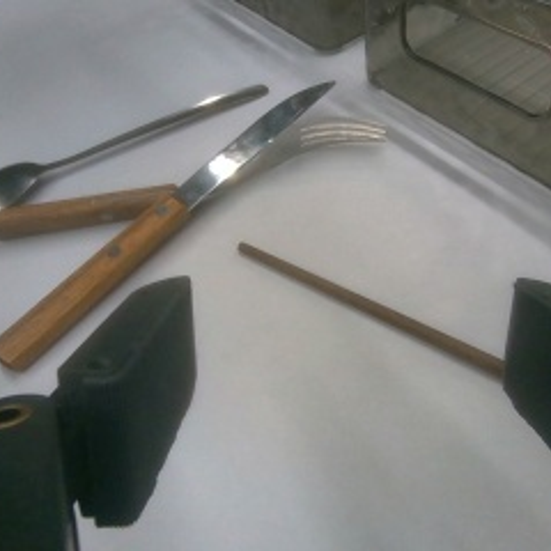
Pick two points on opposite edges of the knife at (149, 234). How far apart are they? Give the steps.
Real size ~ 20.1 cm
Edge pixels: (1, 362), (327, 82)
Size in pixels = sqrt((327 - 1)**2 + (362 - 82)**2) = 430 px
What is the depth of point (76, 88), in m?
0.322
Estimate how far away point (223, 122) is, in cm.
28.3
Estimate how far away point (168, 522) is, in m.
0.161
